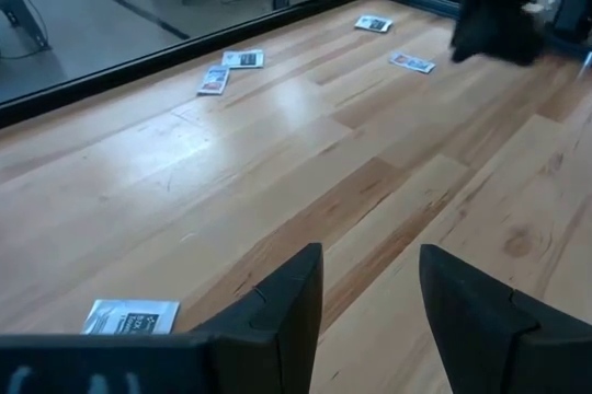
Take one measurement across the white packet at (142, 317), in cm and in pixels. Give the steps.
Physical size ≈ 5.6 cm
Edges: (88, 317), (174, 317)
Size in pixels = 174 - 88 = 86 px
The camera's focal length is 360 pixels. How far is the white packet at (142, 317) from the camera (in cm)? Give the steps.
Distance = focal length × physical size / size in pixels = 360 × 5.6 / 86 = 23.4 cm
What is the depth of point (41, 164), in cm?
33.1
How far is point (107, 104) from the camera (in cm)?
40.7
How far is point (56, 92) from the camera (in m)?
0.39
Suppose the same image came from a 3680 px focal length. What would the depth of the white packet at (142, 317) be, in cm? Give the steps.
Distance = focal length × physical size / size in pixels = 3680 × 5.6 / 86 = 239.6 cm
